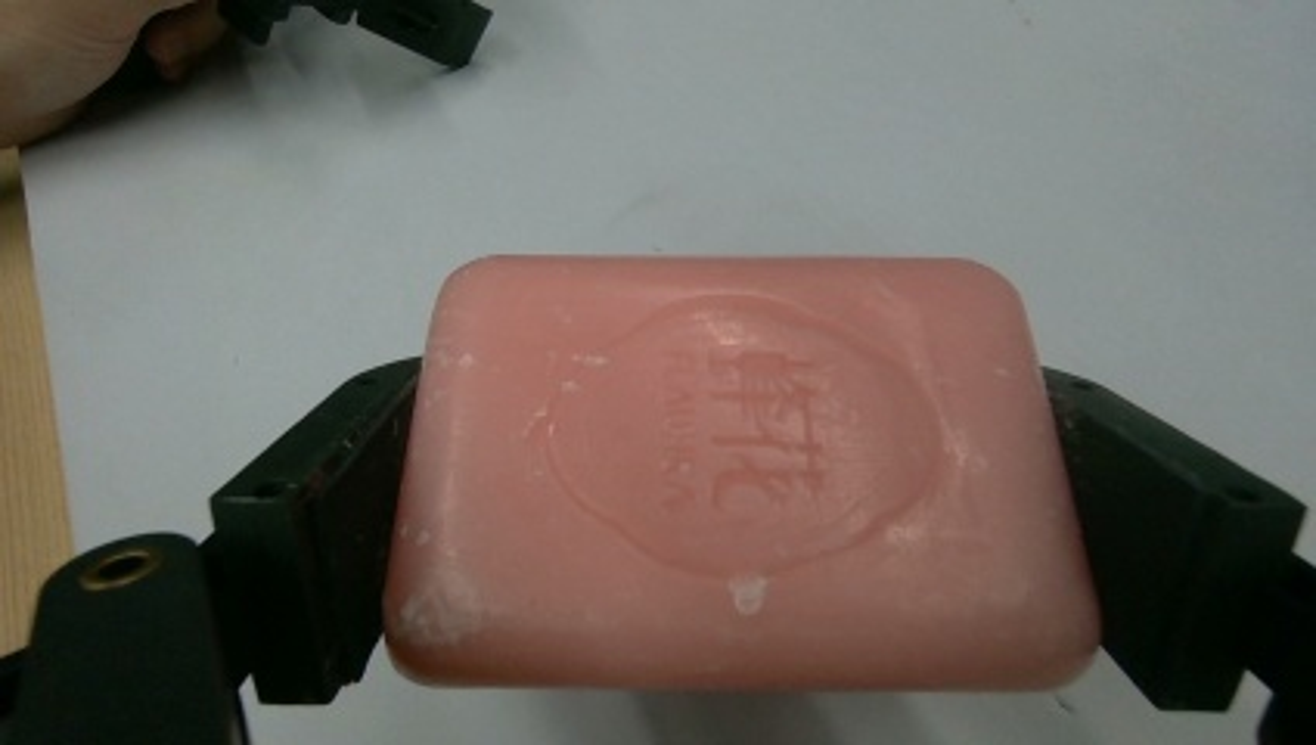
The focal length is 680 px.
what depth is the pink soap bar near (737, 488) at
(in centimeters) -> 7.4 centimeters
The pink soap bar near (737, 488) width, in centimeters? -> 5.0 centimeters
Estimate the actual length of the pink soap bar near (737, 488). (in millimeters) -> 76 millimeters
